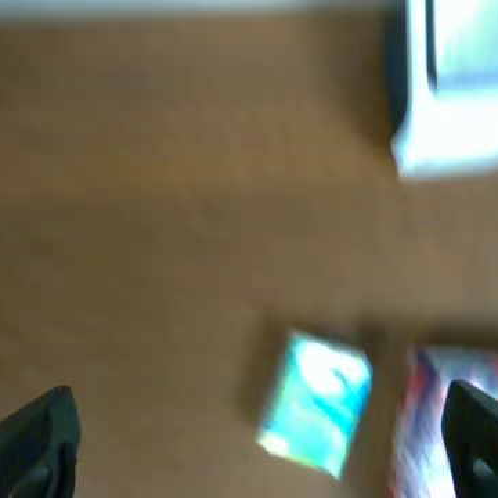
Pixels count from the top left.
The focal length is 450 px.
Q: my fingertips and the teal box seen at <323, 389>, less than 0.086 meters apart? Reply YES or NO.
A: NO
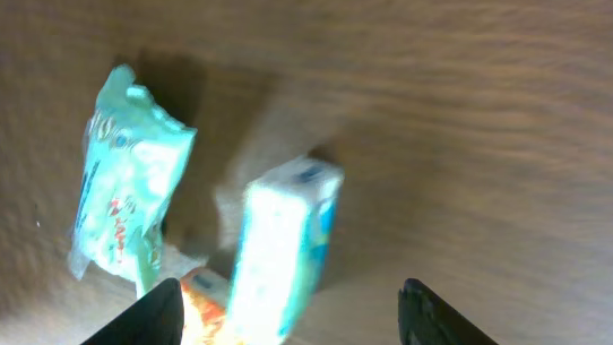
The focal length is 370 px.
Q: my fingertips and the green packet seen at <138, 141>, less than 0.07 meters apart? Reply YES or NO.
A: NO
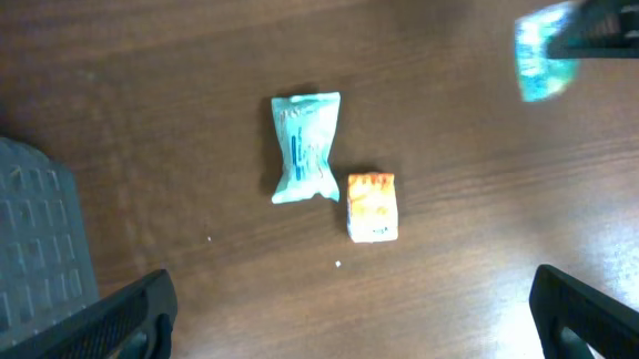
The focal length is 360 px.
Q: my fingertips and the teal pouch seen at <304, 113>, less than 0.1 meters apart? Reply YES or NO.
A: NO
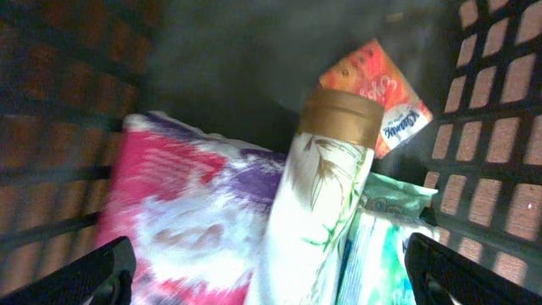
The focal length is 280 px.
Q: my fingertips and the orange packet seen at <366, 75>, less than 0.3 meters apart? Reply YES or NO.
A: YES
